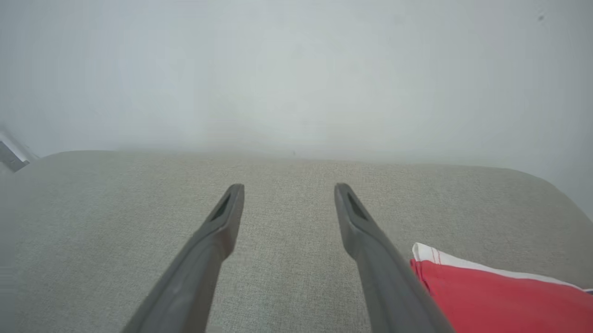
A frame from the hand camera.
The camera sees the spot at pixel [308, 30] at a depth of 0.389 m.
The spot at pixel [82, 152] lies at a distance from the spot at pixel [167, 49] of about 0.296 m.
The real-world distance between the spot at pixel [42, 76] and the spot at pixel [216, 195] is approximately 0.645 m.
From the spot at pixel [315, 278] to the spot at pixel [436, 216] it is 0.174 m.
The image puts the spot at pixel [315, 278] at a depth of 0.232 m.
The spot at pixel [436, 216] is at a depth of 0.285 m.
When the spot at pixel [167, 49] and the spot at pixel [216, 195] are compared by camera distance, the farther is the spot at pixel [167, 49].
